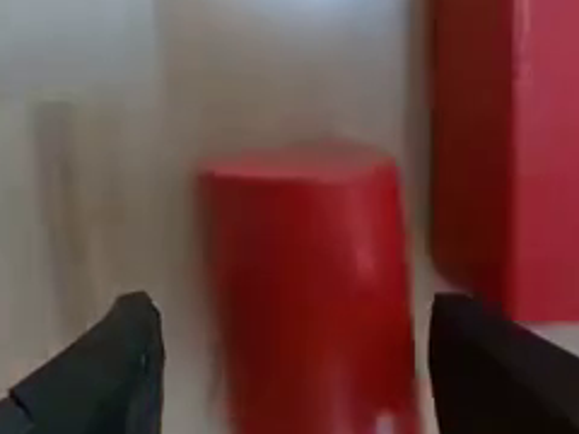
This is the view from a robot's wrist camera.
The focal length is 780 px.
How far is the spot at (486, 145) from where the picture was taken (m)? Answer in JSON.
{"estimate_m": 0.114}

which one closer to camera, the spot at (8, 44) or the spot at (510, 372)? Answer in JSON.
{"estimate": "spot at (510, 372)"}

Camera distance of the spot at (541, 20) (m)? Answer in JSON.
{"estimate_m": 0.104}

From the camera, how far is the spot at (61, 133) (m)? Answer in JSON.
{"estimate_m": 0.124}

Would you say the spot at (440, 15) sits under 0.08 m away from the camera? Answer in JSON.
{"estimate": false}

